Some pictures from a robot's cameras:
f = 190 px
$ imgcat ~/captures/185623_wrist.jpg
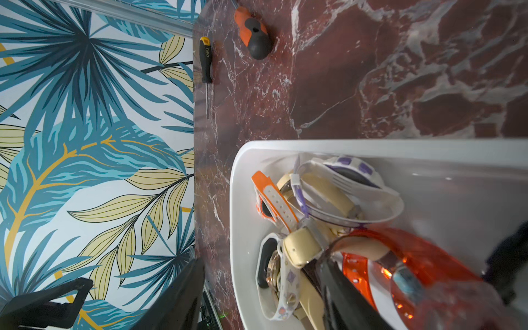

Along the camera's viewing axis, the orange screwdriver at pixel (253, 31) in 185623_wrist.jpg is 211 mm out.
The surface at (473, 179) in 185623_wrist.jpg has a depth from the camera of 87 mm.
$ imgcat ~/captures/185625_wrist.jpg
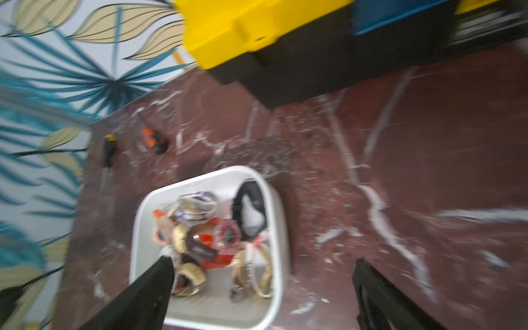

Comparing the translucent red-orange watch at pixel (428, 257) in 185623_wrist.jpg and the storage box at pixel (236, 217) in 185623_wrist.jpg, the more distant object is the storage box.
